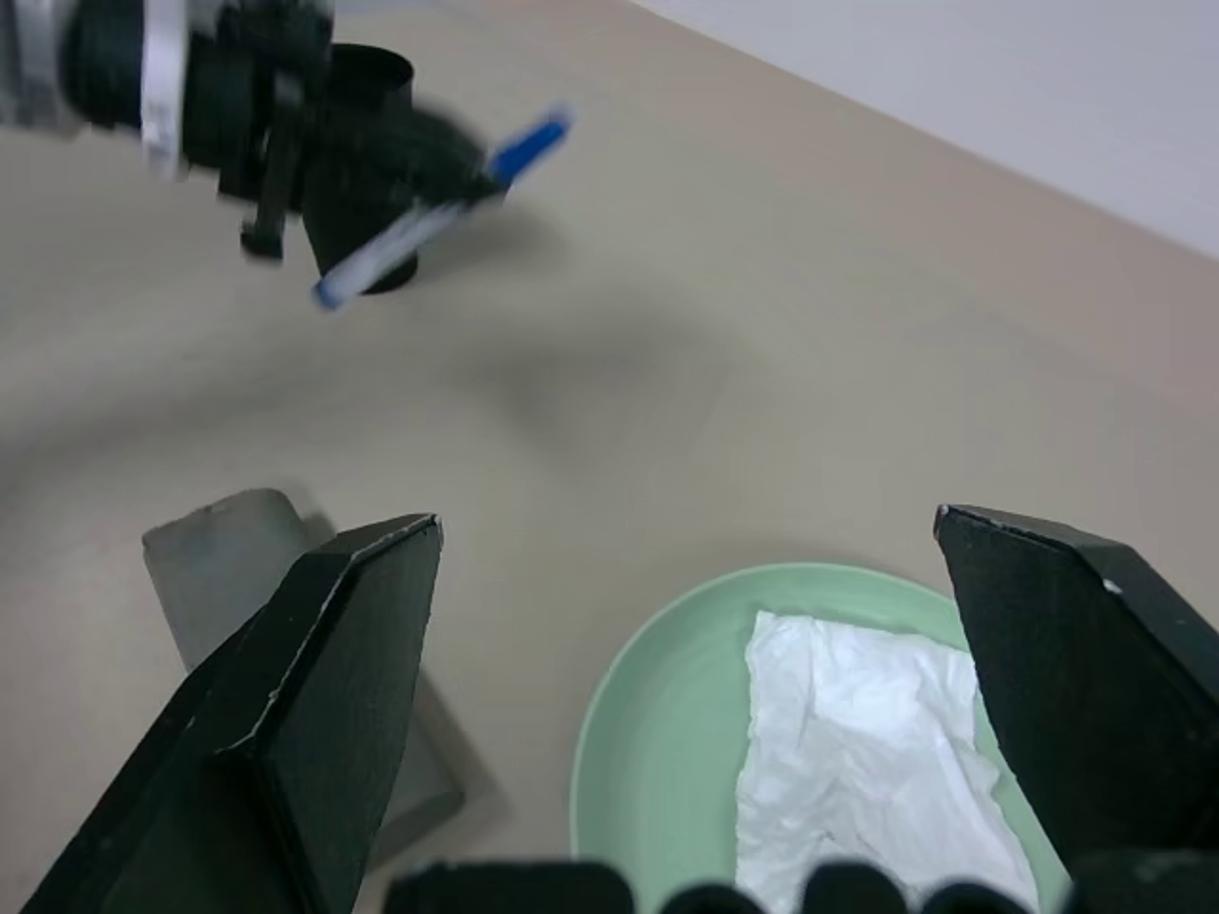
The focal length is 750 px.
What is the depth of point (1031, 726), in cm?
8.0
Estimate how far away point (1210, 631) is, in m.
0.066
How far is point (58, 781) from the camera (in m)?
0.246
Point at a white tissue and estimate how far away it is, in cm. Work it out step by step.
Location: (865, 770)
Edge pixels: (745, 762), (989, 762)
Apparent span = 989 − 745 = 244 px
Actual span ≈ 8.4 cm
Depth = focal length × actual span / apparent span = 750 × 8.4 / 244 = 25.8 cm
